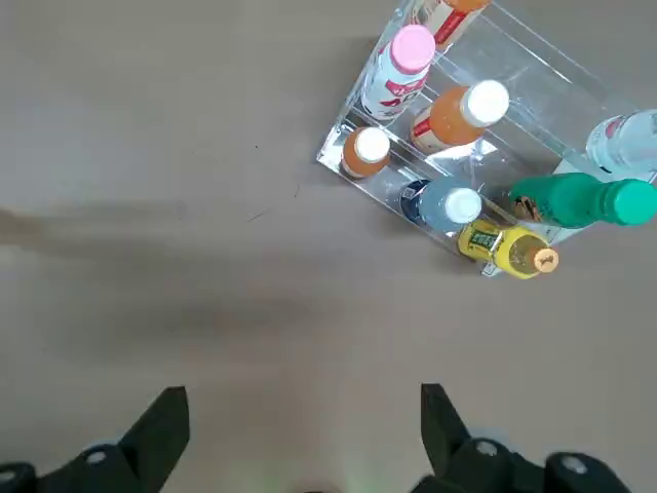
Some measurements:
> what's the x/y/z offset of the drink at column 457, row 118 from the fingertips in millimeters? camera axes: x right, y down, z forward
(134, -182, 234)
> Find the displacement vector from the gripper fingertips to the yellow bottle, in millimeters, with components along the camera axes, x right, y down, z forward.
(242, -51, 334)
